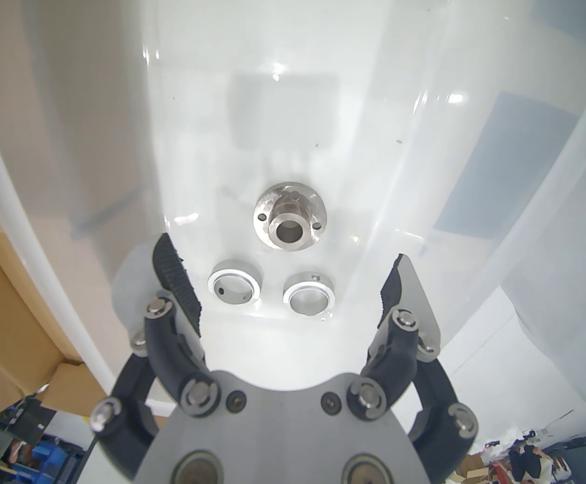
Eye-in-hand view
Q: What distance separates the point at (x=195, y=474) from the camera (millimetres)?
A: 45 millimetres
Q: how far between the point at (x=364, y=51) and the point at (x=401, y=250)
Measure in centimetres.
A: 14.5 centimetres
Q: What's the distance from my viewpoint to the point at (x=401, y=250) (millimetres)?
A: 196 millimetres
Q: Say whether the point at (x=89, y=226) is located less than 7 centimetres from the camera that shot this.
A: nope
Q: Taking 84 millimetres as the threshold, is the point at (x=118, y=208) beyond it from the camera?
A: yep
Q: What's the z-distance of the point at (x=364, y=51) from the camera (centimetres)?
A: 12.5 centimetres
